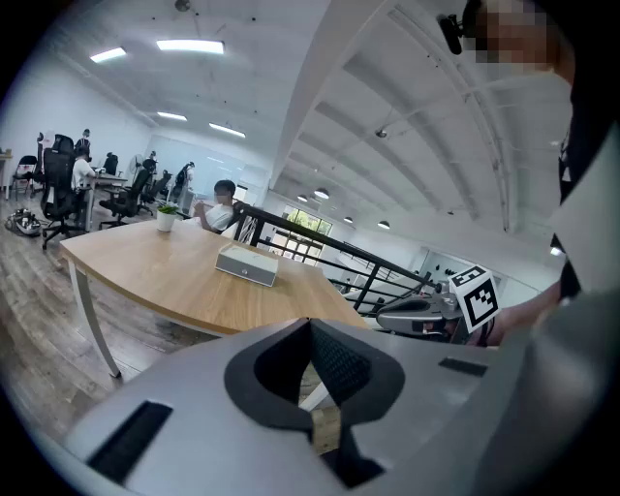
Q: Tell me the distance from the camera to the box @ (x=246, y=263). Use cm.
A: About 55.8 centimeters.
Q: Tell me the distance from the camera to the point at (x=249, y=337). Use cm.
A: About 7.8 centimeters.
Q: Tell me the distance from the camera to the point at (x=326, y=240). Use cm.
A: About 138.6 centimeters.
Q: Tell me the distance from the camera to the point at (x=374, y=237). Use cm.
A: About 673.6 centimeters.
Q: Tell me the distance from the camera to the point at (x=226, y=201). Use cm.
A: About 135.9 centimeters.
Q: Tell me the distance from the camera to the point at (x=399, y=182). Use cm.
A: About 432.8 centimeters.
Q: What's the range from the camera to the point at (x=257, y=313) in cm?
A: About 41.2 centimeters.
